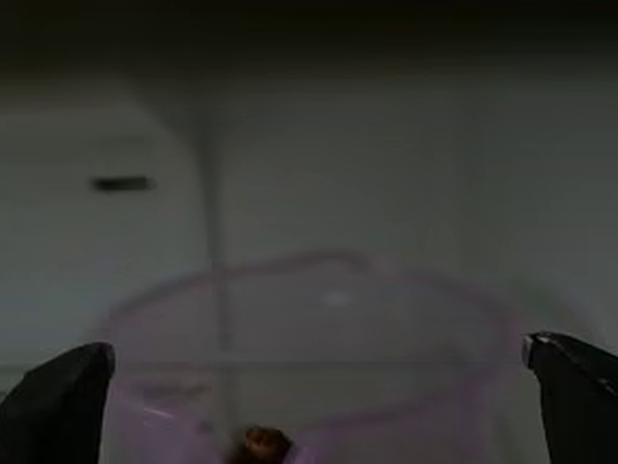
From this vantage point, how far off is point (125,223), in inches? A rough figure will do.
Close to 17 in.
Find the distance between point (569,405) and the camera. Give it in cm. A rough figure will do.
I'd say 10 cm.
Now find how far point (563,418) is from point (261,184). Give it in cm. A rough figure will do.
~34 cm
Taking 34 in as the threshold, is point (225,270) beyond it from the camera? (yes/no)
no
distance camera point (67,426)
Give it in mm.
The depth is 85 mm.
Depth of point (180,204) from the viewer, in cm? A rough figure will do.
Around 43 cm.
